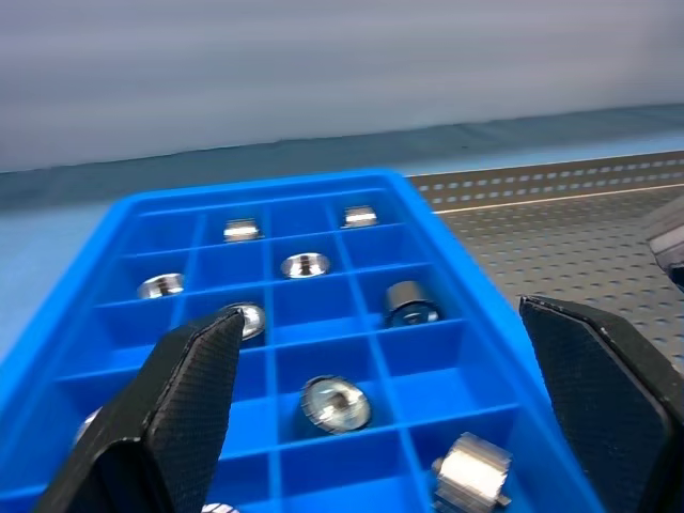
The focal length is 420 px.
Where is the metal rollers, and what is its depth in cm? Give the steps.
Location: (333, 403)
Edge pixels: (302, 405), (370, 405)
Size in the image = 370 - 302 = 68 px
Actual size ~ 3.1 cm
Distance from the camera = focal length * actual size / size in the image = 420 * 3.1 / 68 = 19.1 cm
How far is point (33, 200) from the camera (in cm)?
46.7
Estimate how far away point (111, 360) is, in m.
0.244
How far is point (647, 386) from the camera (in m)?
0.063
